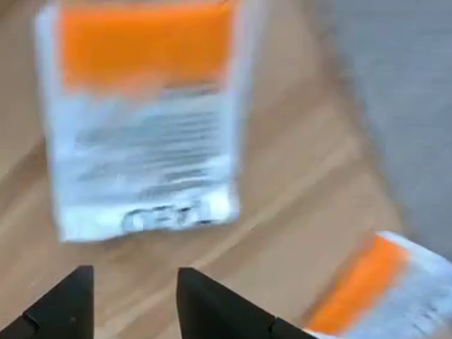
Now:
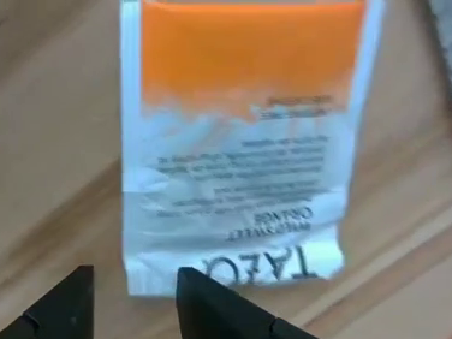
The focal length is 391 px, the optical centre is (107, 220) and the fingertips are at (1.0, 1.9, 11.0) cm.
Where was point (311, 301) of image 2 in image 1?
[216, 242]
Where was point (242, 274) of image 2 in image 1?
[158, 221]
